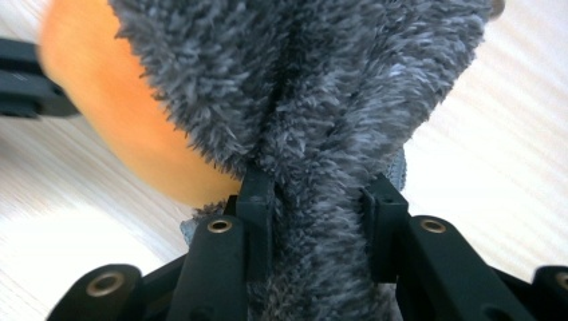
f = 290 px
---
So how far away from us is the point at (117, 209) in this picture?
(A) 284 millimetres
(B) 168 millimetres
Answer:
B
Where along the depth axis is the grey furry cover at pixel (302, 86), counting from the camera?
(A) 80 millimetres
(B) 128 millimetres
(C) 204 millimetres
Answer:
A
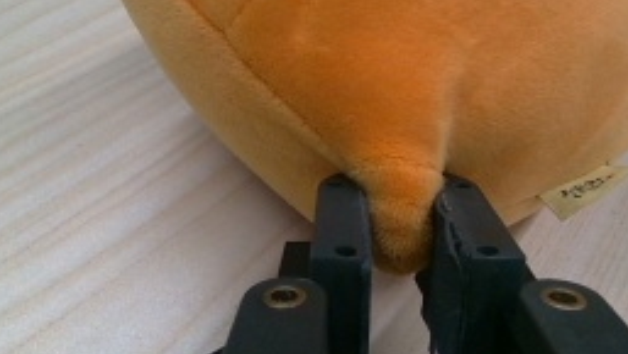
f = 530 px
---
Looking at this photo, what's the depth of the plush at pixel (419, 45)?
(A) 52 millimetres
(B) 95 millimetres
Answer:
B
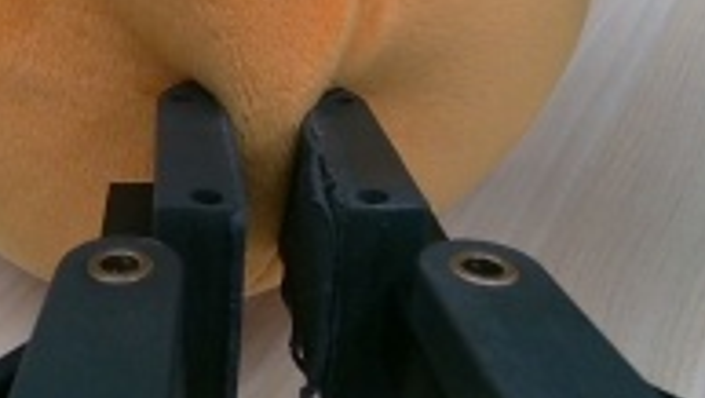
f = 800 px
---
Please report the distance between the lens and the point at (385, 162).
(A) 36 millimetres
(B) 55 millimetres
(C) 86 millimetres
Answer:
C
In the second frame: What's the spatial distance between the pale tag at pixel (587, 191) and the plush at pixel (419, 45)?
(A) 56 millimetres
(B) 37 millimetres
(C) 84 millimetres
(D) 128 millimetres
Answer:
A
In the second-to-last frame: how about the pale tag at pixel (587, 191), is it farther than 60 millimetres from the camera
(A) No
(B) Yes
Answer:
B
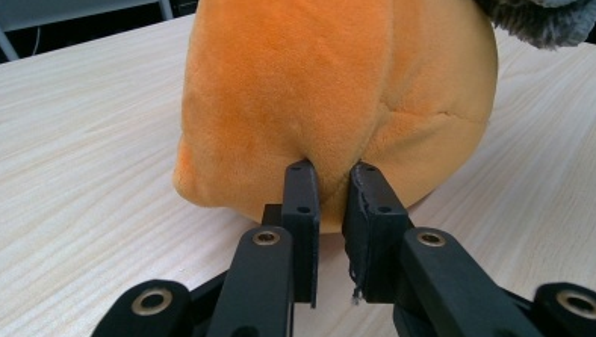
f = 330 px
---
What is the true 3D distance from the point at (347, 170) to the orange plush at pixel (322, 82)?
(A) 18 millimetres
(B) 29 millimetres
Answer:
B
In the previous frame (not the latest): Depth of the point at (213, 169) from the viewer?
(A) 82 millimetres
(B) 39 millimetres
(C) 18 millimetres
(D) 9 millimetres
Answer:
A
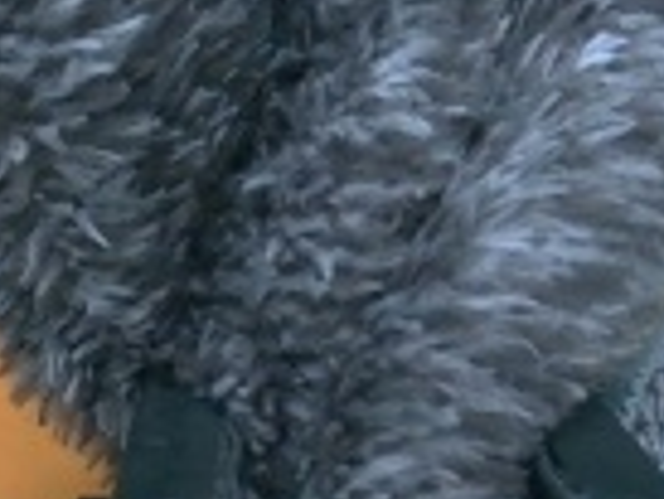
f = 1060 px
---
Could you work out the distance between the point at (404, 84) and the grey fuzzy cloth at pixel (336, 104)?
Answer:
6 millimetres
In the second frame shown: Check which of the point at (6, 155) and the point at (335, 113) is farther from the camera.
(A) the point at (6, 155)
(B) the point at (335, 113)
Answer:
A
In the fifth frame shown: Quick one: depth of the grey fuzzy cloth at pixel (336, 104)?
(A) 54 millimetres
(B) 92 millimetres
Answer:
B
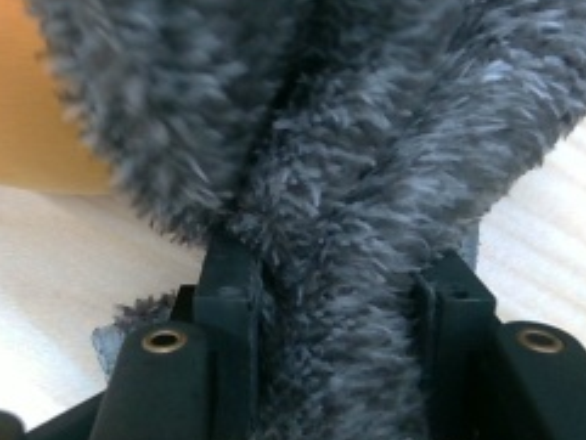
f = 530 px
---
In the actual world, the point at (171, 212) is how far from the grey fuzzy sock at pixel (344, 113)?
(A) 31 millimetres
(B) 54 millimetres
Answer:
A
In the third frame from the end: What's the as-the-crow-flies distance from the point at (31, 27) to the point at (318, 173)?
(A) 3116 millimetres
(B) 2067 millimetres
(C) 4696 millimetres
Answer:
B
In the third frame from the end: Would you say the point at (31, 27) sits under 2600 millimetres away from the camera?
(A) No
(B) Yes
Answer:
B
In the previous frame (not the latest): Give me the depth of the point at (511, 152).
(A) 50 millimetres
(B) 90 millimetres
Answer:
B
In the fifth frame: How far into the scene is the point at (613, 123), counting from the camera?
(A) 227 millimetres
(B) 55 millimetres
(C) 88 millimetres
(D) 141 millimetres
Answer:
C
